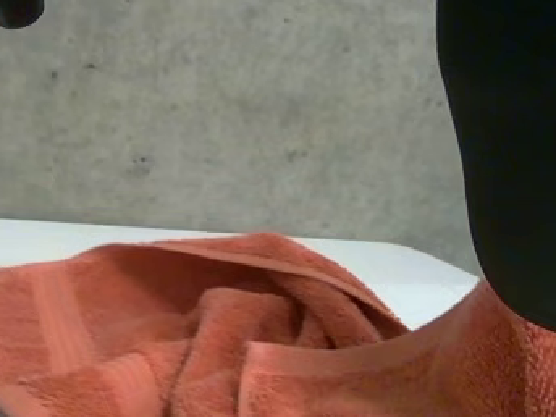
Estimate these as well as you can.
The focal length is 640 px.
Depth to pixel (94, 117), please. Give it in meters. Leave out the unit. 0.652
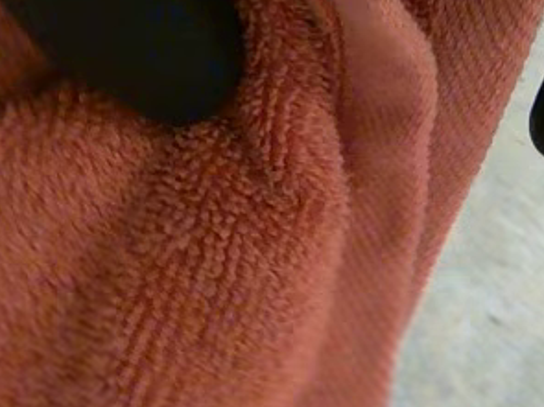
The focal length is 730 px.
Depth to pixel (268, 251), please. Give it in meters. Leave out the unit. 0.101
